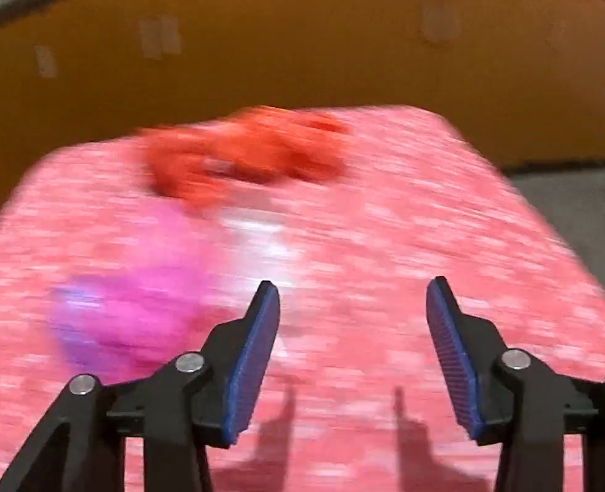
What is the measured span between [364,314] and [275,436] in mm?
95

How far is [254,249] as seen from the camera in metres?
0.284

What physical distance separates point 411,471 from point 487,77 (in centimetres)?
109.4

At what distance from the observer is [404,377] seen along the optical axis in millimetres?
196

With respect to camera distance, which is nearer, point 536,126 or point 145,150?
point 145,150

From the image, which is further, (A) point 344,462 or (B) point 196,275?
(B) point 196,275

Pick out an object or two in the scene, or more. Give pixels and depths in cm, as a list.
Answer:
- bench (479, 224): 28.5 cm

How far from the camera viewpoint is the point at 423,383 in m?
0.192

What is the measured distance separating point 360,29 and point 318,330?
34.70 inches

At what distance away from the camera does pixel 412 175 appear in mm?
346

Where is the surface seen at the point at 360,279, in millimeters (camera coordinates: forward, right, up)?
(255, 39, -23)

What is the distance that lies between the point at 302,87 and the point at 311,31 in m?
0.159

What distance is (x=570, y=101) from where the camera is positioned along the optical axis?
0.968 m

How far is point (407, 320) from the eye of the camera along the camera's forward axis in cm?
22.6

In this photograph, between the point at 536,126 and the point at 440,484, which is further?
the point at 536,126

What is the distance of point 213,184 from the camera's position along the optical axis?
0.316 metres

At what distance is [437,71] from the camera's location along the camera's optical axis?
927mm

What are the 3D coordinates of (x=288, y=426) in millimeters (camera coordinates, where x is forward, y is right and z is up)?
(181, -10, -94)
